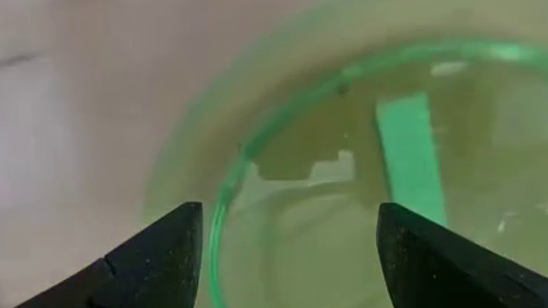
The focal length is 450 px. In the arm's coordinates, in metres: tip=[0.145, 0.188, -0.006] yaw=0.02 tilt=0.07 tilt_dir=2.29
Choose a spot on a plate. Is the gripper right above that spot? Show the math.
Plate: at (544, 169)
Spot straight below the gripper: (295, 205)
Offset right in the image ≈ 0.063 m
Offset up in the image ≈ 0.010 m
Image right, in the arm's axes = (cos(yaw), sin(yaw)) = (cos(0.02), sin(0.02)) = (1.000, 0.020)
Image up, in the arm's axes = (-sin(yaw), cos(yaw)) = (-0.020, 1.000)
Move = offset right * image right + offset up * image up = 0.063 * (1.000, 0.020) + 0.010 * (-0.020, 1.000) = (0.063, 0.011) m
Goal = tip + move = (0.145, 0.188) + (0.063, 0.011) = (0.208, 0.199) m
Length of the move = sqrt(0.063^2 + 0.011^2) = 0.064 m
Lined up (within 0.02 m)? 0.064 >= 0.02, so no
